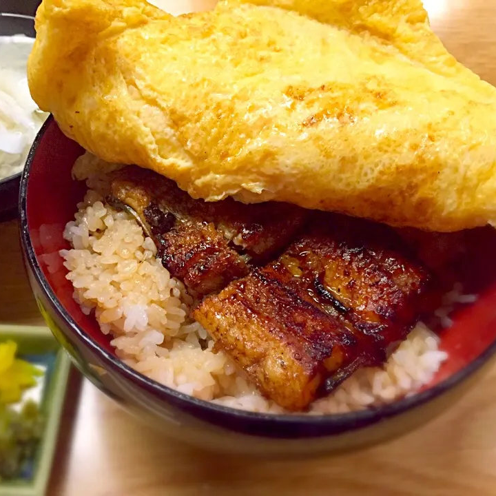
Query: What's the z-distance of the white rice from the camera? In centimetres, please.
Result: 28.0 cm
